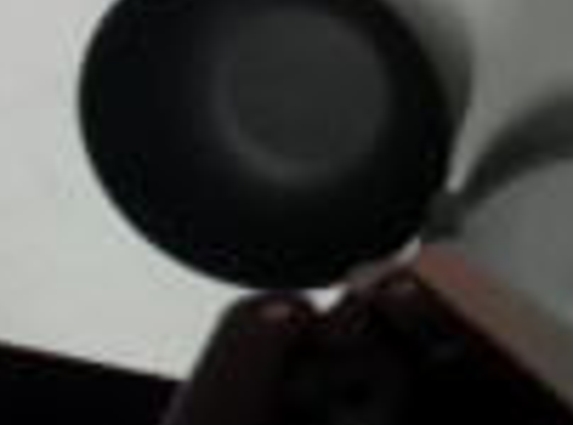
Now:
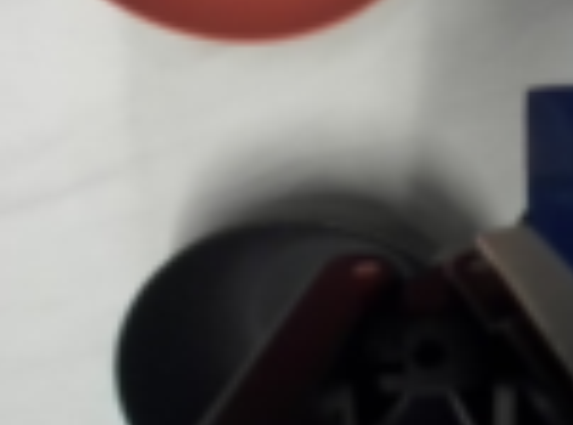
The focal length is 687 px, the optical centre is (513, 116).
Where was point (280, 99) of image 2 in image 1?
out of view
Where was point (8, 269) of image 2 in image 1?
out of view
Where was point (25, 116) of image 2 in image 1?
out of view
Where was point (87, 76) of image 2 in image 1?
out of view
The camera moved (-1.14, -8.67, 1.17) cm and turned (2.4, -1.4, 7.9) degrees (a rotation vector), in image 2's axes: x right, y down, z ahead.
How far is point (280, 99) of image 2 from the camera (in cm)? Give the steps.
In image 1: out of view, so can't triangulate
Estimated depth ≈ 32.8 cm
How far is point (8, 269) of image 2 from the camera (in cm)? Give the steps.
In image 1: out of view, so can't triangulate
Estimated depth ≈ 35.3 cm
